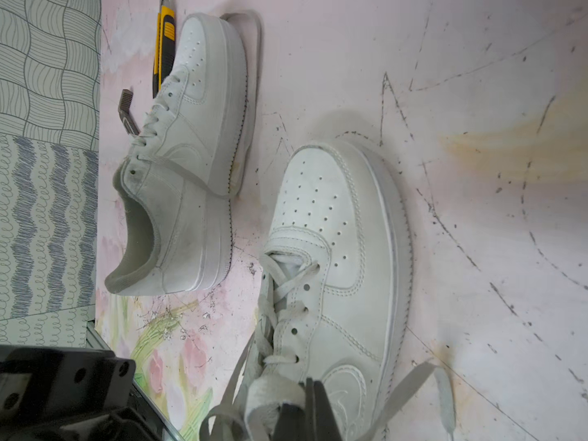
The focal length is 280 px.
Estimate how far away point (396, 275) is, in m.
0.179
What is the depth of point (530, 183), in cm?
15.6
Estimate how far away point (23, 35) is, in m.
0.530
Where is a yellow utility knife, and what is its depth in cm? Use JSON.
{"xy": [165, 28], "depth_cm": 38.5}
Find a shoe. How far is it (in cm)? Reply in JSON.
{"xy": [170, 181], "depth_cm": 25.9}
